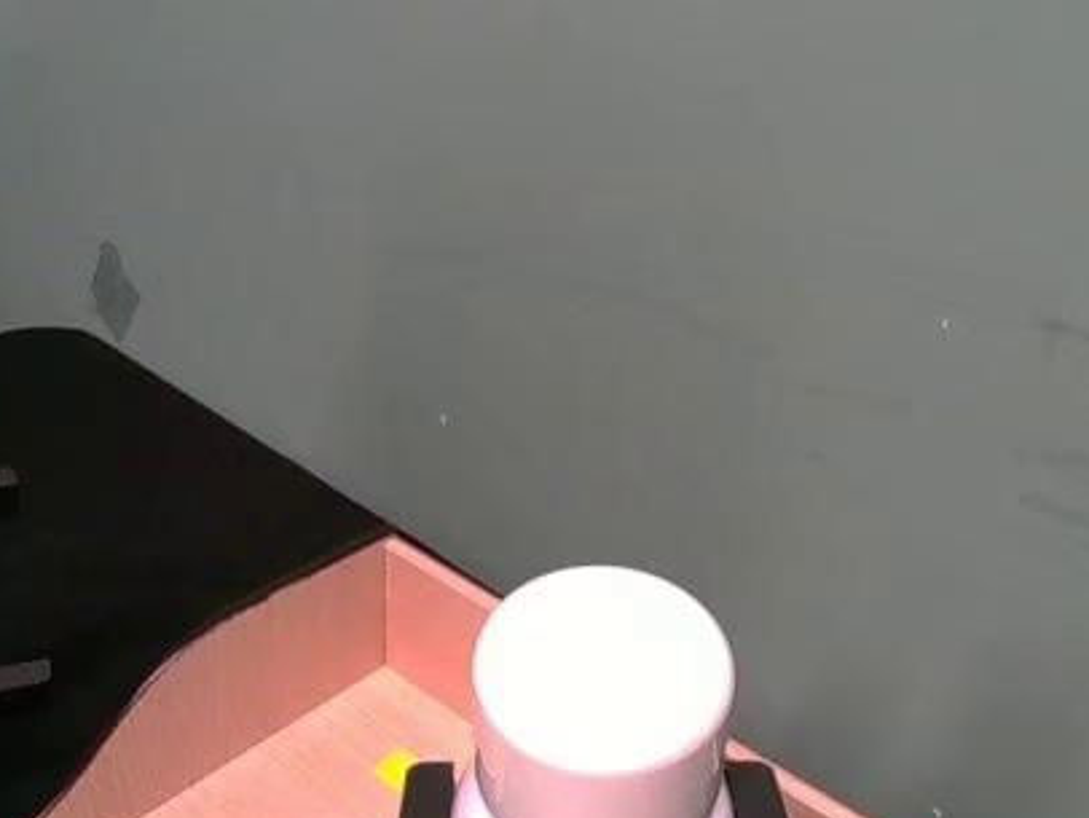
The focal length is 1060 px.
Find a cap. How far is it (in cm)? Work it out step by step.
Pixel: (602, 682)
Endpoints: (478, 720), (728, 720)
Apparent size = 728 - 478 = 250 px
Real size ~ 3.0 cm
Distance from the camera = focal length * real size / apparent size = 1060 * 3.0 / 250 = 12.7 cm
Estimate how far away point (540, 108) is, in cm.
43.6
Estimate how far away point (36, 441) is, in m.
0.655
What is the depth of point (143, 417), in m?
0.690
